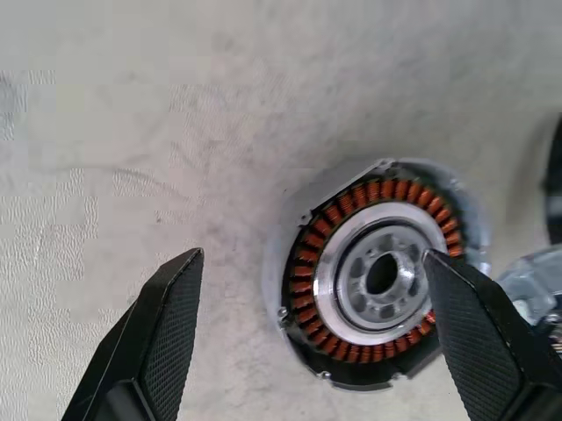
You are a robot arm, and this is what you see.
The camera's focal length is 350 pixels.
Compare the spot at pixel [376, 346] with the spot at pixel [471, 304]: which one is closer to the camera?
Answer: The spot at pixel [471, 304].
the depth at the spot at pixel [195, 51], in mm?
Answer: 115mm.
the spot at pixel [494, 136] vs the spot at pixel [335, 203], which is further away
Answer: The spot at pixel [494, 136].
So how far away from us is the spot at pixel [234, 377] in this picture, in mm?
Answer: 135mm.
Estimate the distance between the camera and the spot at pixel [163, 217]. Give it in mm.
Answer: 121mm.
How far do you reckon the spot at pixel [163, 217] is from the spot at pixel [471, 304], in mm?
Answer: 96mm.
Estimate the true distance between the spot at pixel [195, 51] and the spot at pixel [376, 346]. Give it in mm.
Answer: 125mm.
